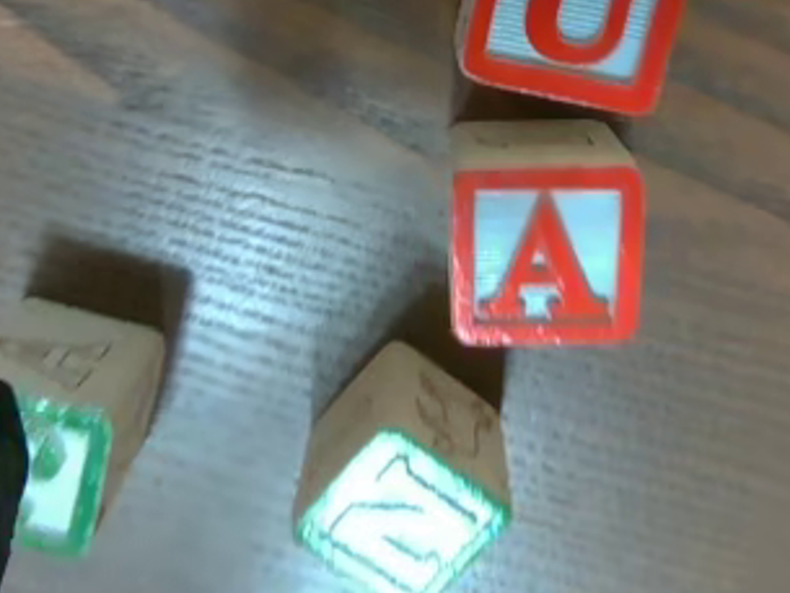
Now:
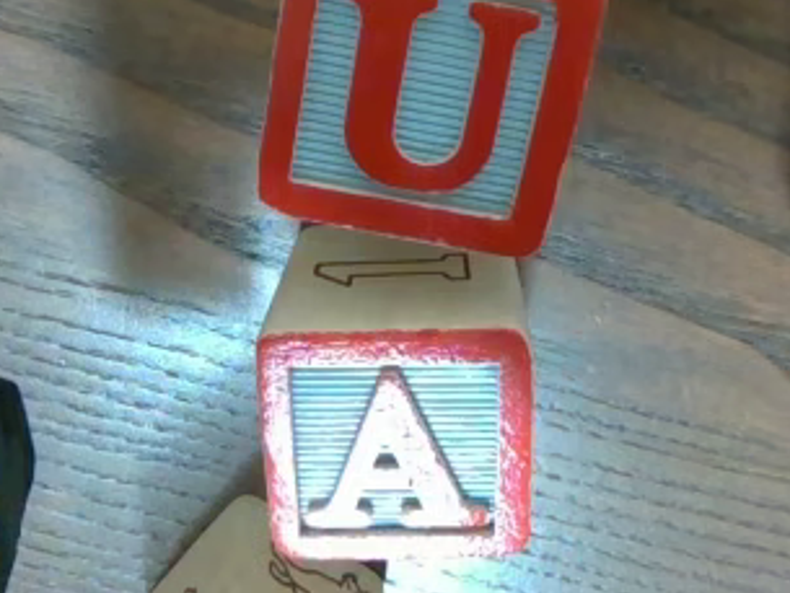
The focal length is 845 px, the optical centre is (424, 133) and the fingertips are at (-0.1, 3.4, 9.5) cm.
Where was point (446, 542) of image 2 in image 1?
[577, 330]
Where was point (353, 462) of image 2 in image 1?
[515, 267]
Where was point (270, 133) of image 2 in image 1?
[475, 22]
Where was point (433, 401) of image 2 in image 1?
[573, 219]
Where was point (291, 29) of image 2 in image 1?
out of view
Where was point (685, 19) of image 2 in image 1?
out of view
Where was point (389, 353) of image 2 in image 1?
[545, 183]
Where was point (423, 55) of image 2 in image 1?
out of view
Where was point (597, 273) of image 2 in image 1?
[672, 162]
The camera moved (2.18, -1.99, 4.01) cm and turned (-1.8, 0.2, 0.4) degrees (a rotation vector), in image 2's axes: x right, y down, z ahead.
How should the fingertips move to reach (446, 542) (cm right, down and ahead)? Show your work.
In image 1: (577, 330)
Lens distortion: small
Corrected for the turn = (577, 330) rotated by (1.8, -0.2, -0.4) degrees = (574, 301)
Shift in y = 301 - 542 = -241 px
Pixels from centre = 301 - 133 = 168 px
Depth = (focal length * move down - pixels from centre * move ahead) / shift = (845 * (-1.99) - 168 * 4.01) / (-241) = (-1681.55 - 673.68) / (-241) = -2355.23 / (-241) = 9.8 cm
Right of the camera = (x - centre x) * depth / focal length = (446 - 424) * 9.8 / 845 = 0.3 cm
Down from the camera = (y - centre y) * depth / focal length = (542 - 133) * 9.8 / 845 = 4.7 cm
From the fingertips = (right, down, depth) - fingertips = (0.3, 4.7, 9.8) - (-0.1, 3.4, 9.5) = (0.4, 1.3, 0.3) cm
Between the fingers? maybe
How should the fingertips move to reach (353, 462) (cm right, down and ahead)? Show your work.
In image 1: (515, 267)
Lens distortion: small
Corrected for the turn = (515, 267) rotated by (1.8, -0.2, -0.4) degrees = (512, 239)
Shift in y = 239 - 462 = -223 px
Pixels from centre = 239 - 133 = 106 px
Depth = (focal length * move down - pixels from centre * move ahead) / shift = (845 * (-1.99) - 106 * 4.01) / (-223) = (-1681.55 - 425.06) / (-223) = -2106.61 / (-223) = 9.4 cm
Right of the camera = (x - centre x) * depth / focal length = (353 - 424) * 9.4 / 845 = -0.8 cm
Down from the camera = (y - centre y) * depth / focal length = (462 - 133) * 9.4 / 845 = 3.7 cm
From the fingertips = (right, down, depth) - fingertips = (-0.8, 3.7, 9.4) - (-0.1, 3.4, 9.5) = (-0.7, 0.3, -0.1) cm
Between the fingers? yes
